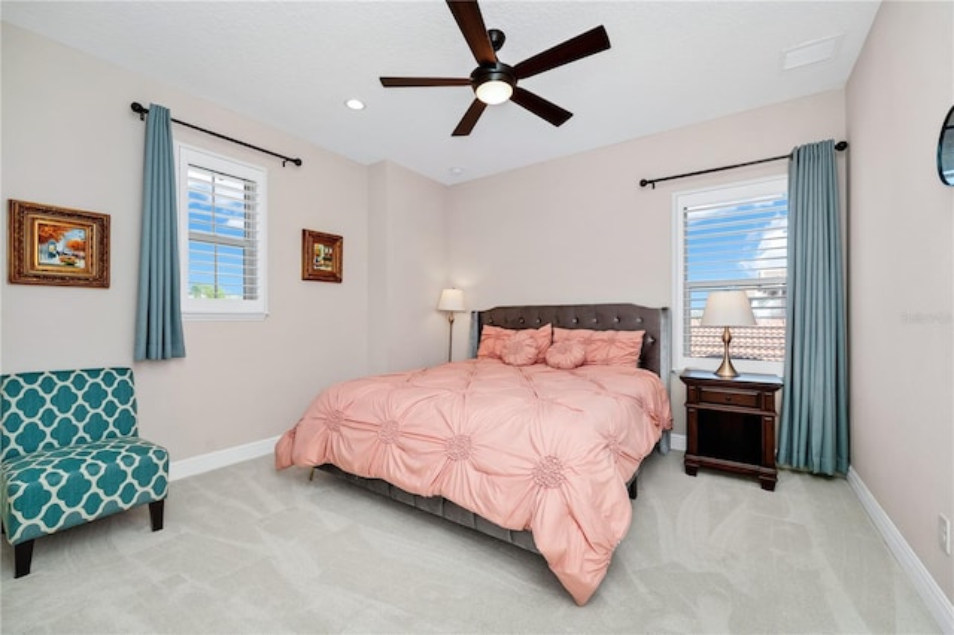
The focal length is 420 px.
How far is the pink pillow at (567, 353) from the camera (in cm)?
359.7
